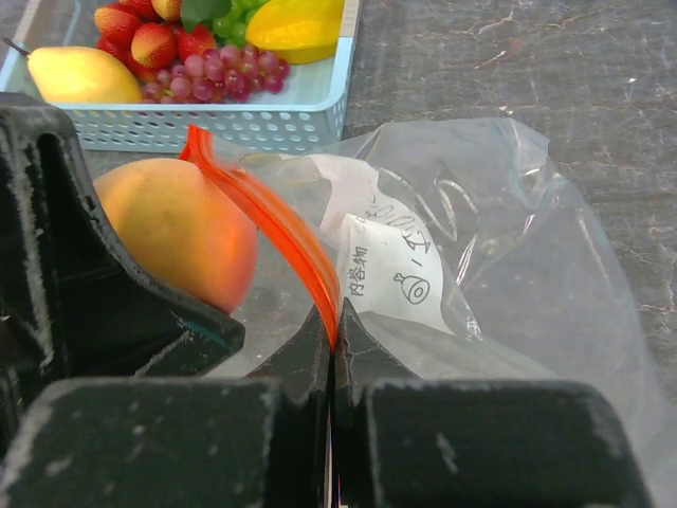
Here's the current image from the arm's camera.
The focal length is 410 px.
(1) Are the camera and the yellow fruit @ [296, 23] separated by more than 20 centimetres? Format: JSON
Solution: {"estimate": true}
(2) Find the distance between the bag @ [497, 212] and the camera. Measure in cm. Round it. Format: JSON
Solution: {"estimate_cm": 33}
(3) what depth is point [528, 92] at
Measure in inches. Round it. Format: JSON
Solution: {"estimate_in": 14}
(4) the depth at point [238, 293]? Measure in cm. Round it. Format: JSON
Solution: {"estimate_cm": 16}
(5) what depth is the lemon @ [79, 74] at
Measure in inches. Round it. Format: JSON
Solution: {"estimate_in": 14}
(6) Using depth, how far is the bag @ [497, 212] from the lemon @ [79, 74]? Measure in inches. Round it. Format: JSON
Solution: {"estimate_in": 15}
